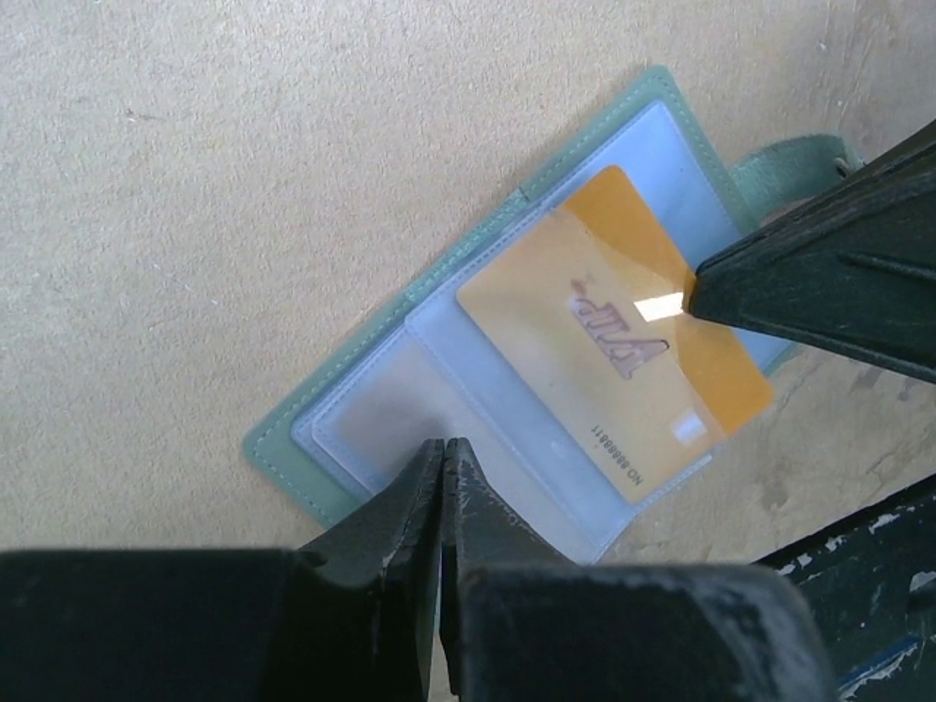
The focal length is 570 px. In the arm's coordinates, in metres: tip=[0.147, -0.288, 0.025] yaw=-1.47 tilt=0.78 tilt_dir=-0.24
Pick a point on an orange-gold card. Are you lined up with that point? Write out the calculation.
Orange-gold card: at (648, 383)
Where the gripper would land if lowered vertically: (429, 437)
Error right in the image ≈ 0.061 m
Error up in the image ≈ 0.015 m
Image right, in the arm's axes = (cos(yaw), sin(yaw)) = (cos(-1.47), sin(-1.47)) = (0.101, -0.995)
Image up, in the arm's axes = (-sin(yaw), cos(yaw)) = (0.995, 0.101)
Move = error right * image right + error up * image up = 0.061 * (0.101, -0.995) + 0.015 * (0.995, 0.101) = (0.021, -0.059) m
New position = tip + move = (0.147, -0.288) + (0.021, -0.059) = (0.168, -0.347) m
Length of the move = sqrt(0.021^2 + (-0.059)^2) = 0.063 m
Lined up (within 0.02 m)? 0.063 >= 0.02, so no
